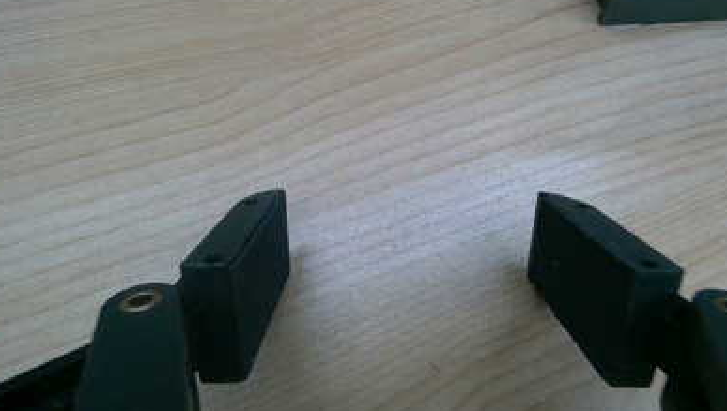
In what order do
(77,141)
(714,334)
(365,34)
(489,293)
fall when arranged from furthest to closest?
(365,34)
(77,141)
(489,293)
(714,334)

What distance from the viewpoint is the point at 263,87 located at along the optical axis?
141mm

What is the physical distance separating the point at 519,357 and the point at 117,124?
0.140 metres

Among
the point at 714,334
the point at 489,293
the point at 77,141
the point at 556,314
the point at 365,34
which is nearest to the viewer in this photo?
the point at 714,334

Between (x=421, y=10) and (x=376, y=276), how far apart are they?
0.110m

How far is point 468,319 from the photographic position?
0.104 m

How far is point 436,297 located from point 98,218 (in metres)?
0.099

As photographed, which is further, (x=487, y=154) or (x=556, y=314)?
(x=487, y=154)

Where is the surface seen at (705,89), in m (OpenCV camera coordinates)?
(0.119, -0.041, 0.138)

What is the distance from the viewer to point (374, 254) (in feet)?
0.369

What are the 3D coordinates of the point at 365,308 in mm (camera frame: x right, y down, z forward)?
(1, 27, 106)

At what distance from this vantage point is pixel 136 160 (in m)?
0.128

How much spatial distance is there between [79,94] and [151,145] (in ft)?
0.122

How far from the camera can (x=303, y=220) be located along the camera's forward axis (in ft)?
0.386

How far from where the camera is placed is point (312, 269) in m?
0.111

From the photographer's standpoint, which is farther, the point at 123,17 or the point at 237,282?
the point at 123,17

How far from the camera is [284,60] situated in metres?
0.147

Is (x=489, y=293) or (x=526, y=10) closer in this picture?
(x=489, y=293)

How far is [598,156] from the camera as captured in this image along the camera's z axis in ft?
0.412

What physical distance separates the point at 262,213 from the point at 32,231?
0.082m

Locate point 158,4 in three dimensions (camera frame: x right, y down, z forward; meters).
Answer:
(-0.082, -0.081, 0.163)

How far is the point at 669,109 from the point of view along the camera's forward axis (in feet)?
0.438
